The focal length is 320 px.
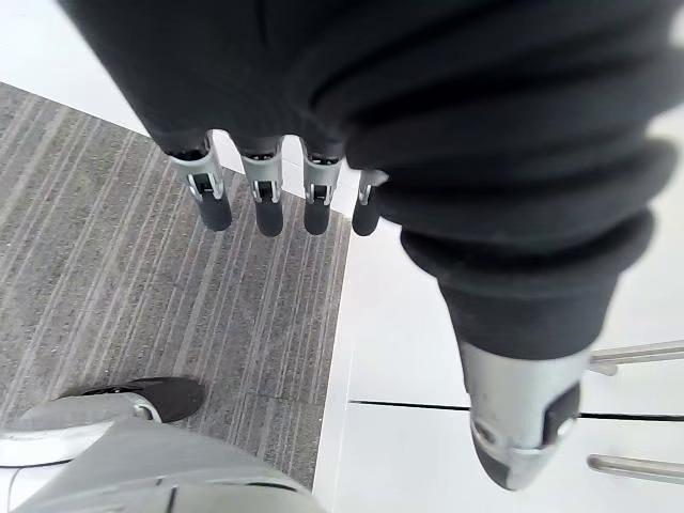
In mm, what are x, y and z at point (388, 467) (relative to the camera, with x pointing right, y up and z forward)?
(52, -267, 428)

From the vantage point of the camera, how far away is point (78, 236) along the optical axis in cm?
54.4

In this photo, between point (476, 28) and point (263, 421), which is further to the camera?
point (263, 421)

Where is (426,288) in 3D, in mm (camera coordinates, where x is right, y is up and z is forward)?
(109, -31, 454)

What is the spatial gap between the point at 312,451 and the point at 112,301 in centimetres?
43.7

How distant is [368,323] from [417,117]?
21.60 inches

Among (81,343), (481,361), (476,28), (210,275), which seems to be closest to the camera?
(476,28)

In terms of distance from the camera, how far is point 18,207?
0.513 metres

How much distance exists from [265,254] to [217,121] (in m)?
0.607

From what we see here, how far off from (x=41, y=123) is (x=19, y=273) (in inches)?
10.65

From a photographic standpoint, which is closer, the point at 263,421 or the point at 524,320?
the point at 524,320

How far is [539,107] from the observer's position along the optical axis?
0.155ft

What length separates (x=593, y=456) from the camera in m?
0.208

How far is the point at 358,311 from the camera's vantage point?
2.067 feet

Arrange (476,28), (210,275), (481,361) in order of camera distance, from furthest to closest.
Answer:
1. (210,275)
2. (481,361)
3. (476,28)

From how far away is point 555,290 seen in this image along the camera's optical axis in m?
0.060

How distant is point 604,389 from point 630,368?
2.2 cm

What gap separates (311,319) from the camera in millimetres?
673

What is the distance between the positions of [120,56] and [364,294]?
58.0 cm

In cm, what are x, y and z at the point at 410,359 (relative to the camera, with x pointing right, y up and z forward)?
(8.5, -13.0, 44.5)

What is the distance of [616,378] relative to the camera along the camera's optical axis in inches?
8.16

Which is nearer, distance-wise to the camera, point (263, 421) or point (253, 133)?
point (253, 133)

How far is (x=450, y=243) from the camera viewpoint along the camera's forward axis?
64 mm
